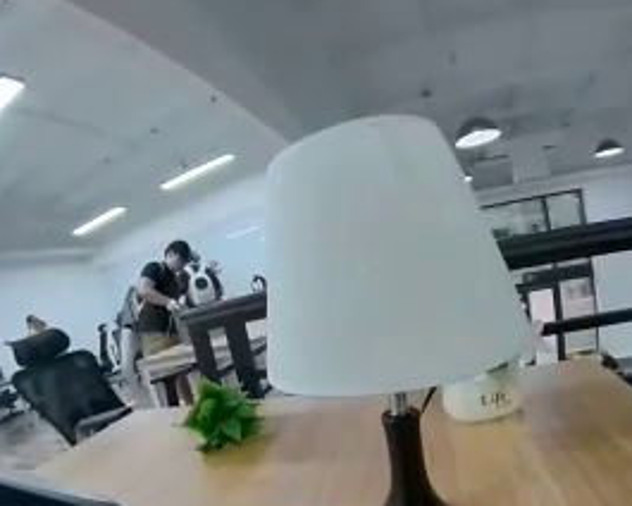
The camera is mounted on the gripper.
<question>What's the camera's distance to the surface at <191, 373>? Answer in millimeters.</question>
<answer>1998 mm</answer>
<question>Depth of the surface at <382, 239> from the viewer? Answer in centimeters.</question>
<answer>22.8 cm</answer>
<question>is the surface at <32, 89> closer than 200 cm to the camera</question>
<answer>no</answer>
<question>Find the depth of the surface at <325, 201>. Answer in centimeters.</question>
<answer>24.7 cm</answer>
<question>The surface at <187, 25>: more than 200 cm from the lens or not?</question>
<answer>no</answer>
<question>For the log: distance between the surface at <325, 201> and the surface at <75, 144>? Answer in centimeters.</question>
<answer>563.8 cm</answer>
